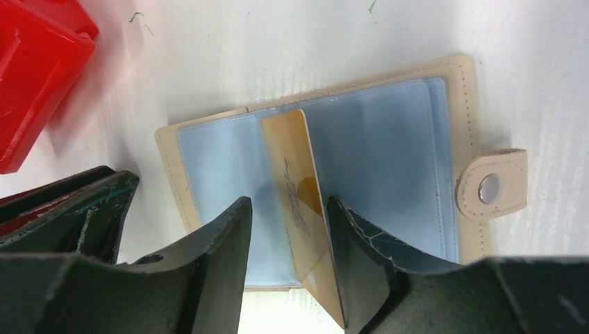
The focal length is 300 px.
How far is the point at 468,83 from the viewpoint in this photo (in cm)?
12.3

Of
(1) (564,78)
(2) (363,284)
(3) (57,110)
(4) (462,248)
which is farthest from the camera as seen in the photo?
(3) (57,110)

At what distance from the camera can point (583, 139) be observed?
11.4cm

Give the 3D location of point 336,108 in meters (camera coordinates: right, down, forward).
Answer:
(0.020, -0.028, 0.140)

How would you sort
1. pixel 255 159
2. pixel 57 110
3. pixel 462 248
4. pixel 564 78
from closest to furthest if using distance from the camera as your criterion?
pixel 564 78 → pixel 462 248 → pixel 255 159 → pixel 57 110

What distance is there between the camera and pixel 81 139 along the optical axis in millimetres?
206

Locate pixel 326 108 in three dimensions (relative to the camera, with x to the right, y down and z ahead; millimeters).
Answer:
(16, -28, 142)

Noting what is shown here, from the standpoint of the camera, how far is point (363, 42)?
13.3 centimetres

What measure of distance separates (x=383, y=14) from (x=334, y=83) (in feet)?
0.114

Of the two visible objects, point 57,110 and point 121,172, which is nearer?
point 121,172

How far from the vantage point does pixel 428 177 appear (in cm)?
13.4

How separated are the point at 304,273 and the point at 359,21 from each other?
126 millimetres

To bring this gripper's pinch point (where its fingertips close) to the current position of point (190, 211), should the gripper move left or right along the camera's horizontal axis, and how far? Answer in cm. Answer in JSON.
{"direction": "left", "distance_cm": 6.2}

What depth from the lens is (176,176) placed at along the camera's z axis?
0.184m

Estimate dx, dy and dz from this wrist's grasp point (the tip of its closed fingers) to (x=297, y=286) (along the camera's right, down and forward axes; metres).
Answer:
(0.004, 0.051, 0.022)

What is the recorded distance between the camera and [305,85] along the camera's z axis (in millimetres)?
146

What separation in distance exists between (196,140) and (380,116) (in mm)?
102

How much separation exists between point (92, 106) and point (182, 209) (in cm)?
9.1

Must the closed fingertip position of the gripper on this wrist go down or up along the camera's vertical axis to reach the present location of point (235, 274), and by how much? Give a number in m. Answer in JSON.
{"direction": "down", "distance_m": 0.020}

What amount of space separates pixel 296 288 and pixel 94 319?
14.8 centimetres

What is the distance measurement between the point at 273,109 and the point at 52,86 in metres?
0.120

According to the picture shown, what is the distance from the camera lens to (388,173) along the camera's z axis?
0.139 metres

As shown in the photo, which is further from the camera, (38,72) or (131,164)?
(131,164)

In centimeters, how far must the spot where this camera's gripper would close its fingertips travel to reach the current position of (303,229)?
1.5

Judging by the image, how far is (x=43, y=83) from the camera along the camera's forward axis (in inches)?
6.20

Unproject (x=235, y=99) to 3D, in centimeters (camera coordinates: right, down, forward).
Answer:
(-3.1, -3.7, 16.0)
